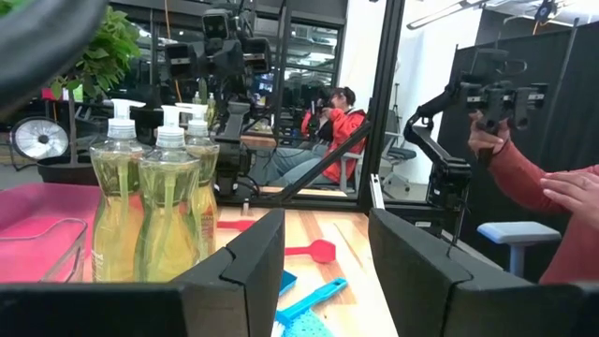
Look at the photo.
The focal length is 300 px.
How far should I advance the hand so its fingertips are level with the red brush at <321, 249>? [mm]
351 mm.
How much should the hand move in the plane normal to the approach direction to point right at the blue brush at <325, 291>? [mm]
Right: 22 mm, down: 249 mm.
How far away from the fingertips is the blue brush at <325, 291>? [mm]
352 mm.
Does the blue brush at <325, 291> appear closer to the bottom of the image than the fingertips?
Yes.
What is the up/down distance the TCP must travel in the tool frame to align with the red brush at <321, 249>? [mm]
Down: 250 mm.
